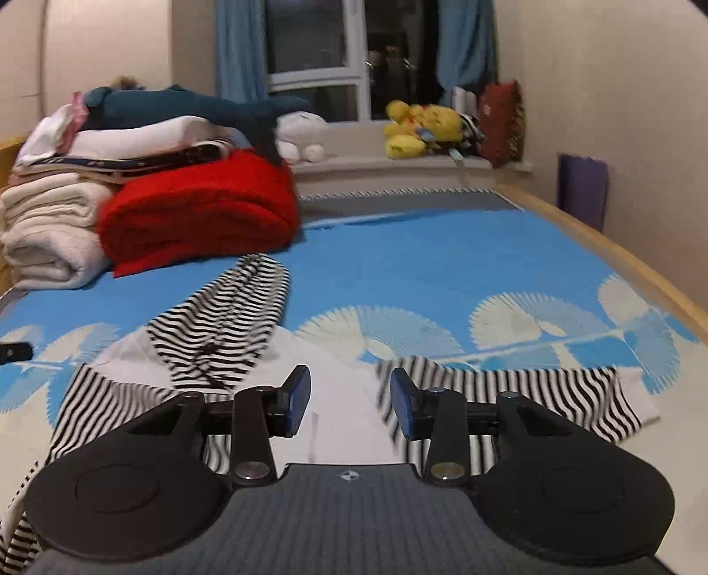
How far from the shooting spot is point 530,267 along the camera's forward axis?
27.12 inches

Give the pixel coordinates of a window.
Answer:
[319, 58]

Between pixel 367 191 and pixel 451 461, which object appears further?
pixel 367 191

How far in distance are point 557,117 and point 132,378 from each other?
167.1cm

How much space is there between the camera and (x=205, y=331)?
21.62 inches

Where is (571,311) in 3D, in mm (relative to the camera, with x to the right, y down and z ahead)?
(423, 29, 531)

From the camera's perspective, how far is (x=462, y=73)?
1456 millimetres

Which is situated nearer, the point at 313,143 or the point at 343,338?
the point at 343,338

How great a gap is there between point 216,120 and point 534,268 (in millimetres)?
984

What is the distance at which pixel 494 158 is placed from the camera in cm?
123.6

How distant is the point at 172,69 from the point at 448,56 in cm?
144.2

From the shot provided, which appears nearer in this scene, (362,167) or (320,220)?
(320,220)

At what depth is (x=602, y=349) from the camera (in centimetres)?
43.0

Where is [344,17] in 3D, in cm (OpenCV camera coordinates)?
(-4.2, -178.3, 154.9)

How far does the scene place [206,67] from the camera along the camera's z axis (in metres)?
1.334

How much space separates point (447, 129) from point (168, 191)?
43.86 inches

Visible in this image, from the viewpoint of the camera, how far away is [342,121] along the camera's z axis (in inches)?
77.71

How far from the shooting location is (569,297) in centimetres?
57.2
